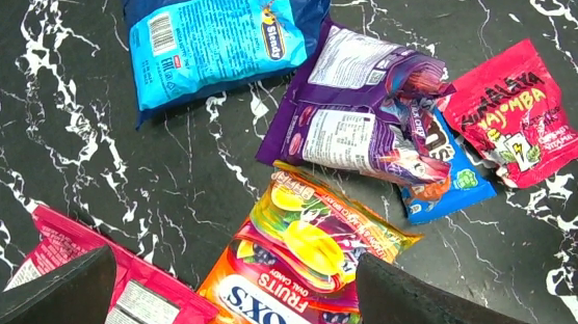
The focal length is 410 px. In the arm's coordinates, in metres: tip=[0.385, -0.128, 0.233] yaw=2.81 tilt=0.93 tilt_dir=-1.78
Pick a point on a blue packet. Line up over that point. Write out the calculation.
Blue packet: at (218, 23)
Going straight down, the gripper lands at: (276, 241)
Error right in the image ≈ -0.044 m
Error up in the image ≈ 0.177 m
Image right, in the arm's axes = (cos(yaw), sin(yaw)) = (cos(2.81), sin(2.81)) = (-0.946, 0.326)
Image up, in the arm's axes = (-sin(yaw), cos(yaw)) = (-0.326, -0.946)
Move = error right · image right + error up · image up = -0.044 · (-0.946, 0.326) + 0.177 · (-0.326, -0.946) = (-0.016, -0.182) m
New position = tip + move = (0.385, -0.128) + (-0.016, -0.182) = (0.369, -0.310) m
Length of the move = √((-0.016)² + (-0.182)²) = 0.183 m
Already lined up (within 0.02 m)? 0.183 ≥ 0.02, so no
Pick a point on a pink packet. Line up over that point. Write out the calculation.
Pink packet: at (158, 316)
Going straight down, the gripper lands at: (276, 241)
Error right in the image ≈ -0.106 m
Error up in the image ≈ -0.068 m
Image right, in the arm's axes = (cos(yaw), sin(yaw)) = (cos(2.81), sin(2.81)) = (-0.946, 0.326)
Image up, in the arm's axes = (-sin(yaw), cos(yaw)) = (-0.326, -0.946)
Move = error right · image right + error up · image up = -0.106 · (-0.946, 0.326) + (-0.068) · (-0.326, -0.946) = (0.122, 0.030) m
New position = tip + move = (0.385, -0.128) + (0.122, 0.030) = (0.507, -0.098) m
Length of the move = √(0.122² + 0.030²) = 0.126 m
Already lined up (within 0.02 m)? 0.126 ≥ 0.02, so no
